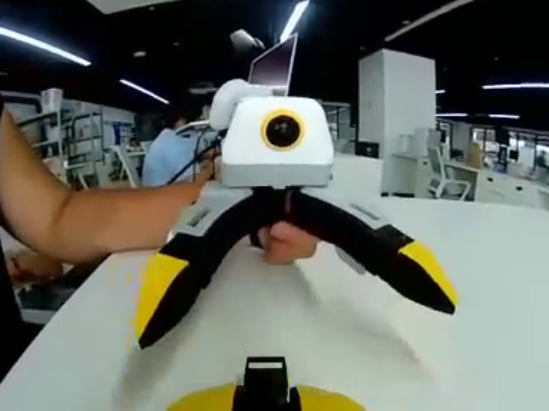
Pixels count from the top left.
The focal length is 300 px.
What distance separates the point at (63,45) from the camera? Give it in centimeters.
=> 322.2 centimeters
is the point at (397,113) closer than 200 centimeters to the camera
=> no
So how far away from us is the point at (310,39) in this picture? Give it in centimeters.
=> 451.7 centimeters
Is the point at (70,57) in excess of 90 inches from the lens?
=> yes
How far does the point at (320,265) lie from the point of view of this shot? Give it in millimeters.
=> 292 millimeters
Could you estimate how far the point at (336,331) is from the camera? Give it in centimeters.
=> 18.2 centimeters
